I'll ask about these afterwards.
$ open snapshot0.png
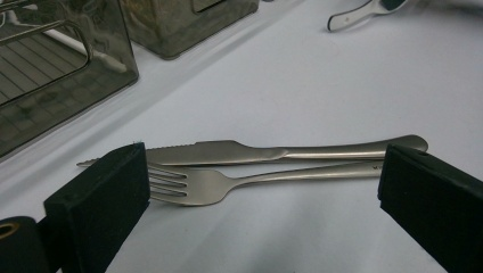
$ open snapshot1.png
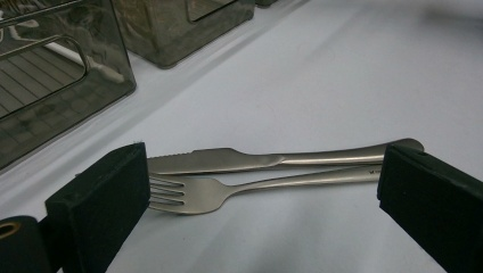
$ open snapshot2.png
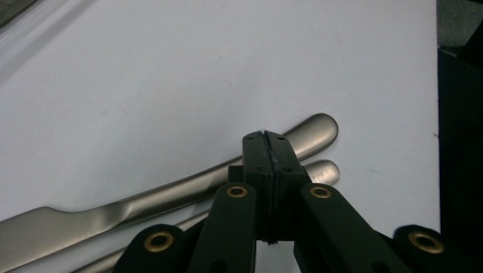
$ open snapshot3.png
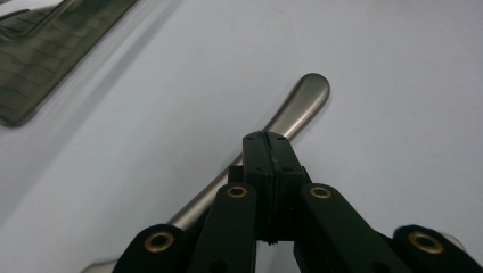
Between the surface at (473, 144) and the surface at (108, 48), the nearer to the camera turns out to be the surface at (473, 144).
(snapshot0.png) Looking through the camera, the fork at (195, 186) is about 14.7 centimeters away.
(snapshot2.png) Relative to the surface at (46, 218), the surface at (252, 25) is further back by 6.5 centimeters.
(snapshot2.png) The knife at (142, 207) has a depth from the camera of 10.6 centimeters.
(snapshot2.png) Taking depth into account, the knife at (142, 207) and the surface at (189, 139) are 3.9 centimeters apart.
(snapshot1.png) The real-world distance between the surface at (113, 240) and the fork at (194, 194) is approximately 7.8 centimeters.
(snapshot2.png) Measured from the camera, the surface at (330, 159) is 12.4 centimeters away.
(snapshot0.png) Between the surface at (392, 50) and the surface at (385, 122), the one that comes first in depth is the surface at (385, 122).
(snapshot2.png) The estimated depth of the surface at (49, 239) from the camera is 10.0 centimeters.
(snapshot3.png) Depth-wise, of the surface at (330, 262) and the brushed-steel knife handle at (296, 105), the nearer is the surface at (330, 262).
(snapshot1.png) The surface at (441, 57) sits 26.9 centimeters from the camera.
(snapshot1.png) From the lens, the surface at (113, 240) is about 7.1 centimeters away.
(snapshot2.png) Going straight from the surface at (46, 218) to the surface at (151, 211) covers 4.4 centimeters.
